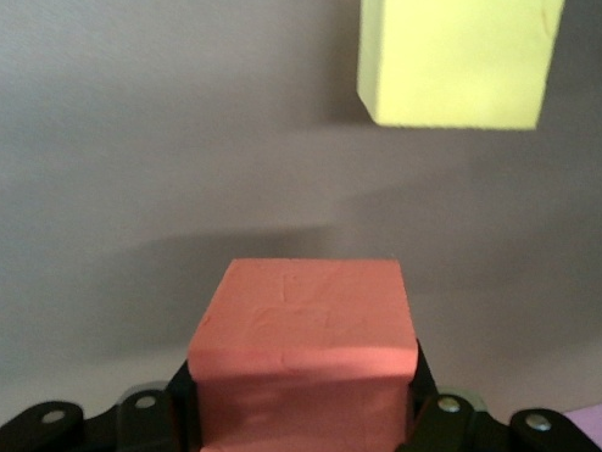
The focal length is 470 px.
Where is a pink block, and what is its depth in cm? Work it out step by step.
Location: (302, 355)
Endpoints: (190, 370), (413, 370)
Size in pixels = 413 - 190 = 223 px
Physical size: about 5.9 cm
Distance from the camera = focal length * physical size / size in pixels = 470 * 5.9 / 223 = 12.4 cm
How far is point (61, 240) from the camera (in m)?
0.234
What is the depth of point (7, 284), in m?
0.241
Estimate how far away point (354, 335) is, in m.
0.126
